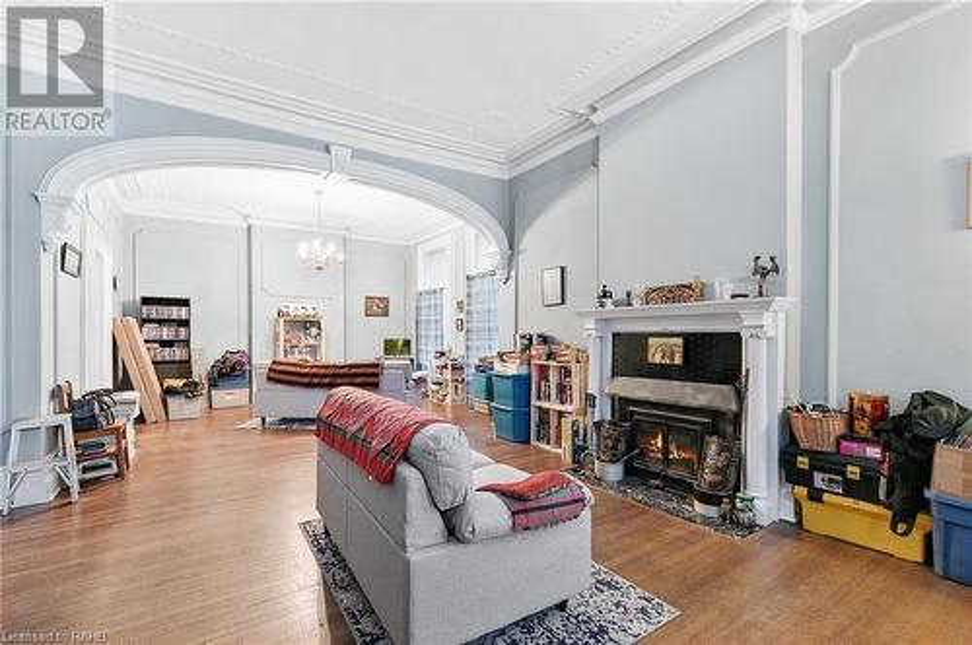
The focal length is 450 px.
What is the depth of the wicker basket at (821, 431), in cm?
285.9
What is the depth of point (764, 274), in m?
3.09
